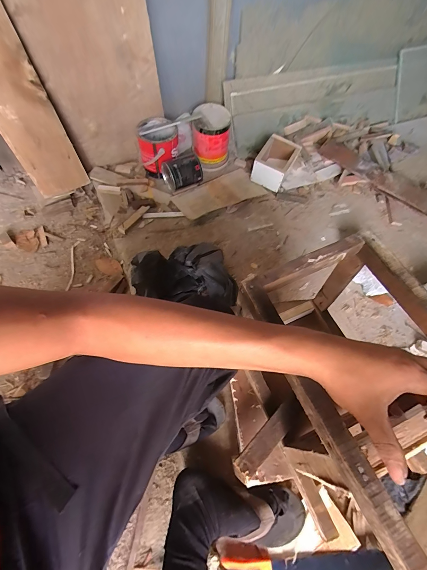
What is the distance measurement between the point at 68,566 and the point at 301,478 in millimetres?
330

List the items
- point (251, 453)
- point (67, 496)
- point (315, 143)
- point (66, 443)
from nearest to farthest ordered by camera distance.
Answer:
point (67, 496) → point (66, 443) → point (251, 453) → point (315, 143)

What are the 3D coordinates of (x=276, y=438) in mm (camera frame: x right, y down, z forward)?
(102, 246, 435)

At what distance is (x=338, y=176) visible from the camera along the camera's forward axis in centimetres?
113.3

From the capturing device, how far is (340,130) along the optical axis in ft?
4.145

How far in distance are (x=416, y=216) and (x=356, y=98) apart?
0.669 m

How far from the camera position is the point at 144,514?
2.031ft

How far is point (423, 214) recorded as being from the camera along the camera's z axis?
104.7cm

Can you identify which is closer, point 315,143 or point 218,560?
point 218,560

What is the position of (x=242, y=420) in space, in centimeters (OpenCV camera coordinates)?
(5.4, 24.8, 49.6)

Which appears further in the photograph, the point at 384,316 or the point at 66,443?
the point at 384,316

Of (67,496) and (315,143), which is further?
(315,143)

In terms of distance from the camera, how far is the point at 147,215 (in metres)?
0.986

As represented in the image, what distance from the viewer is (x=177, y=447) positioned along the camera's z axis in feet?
1.991

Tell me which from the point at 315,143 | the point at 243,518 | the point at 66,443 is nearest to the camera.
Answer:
the point at 66,443

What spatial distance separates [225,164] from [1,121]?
771 millimetres

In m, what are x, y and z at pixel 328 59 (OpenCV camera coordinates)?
(0.493, -0.964, 1.158)

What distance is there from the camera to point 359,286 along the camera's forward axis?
0.898m

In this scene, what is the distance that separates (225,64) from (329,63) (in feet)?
1.540

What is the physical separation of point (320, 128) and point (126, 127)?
844mm

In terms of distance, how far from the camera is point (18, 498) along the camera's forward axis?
326 millimetres

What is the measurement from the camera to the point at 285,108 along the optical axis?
1.182 m

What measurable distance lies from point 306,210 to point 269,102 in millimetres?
510
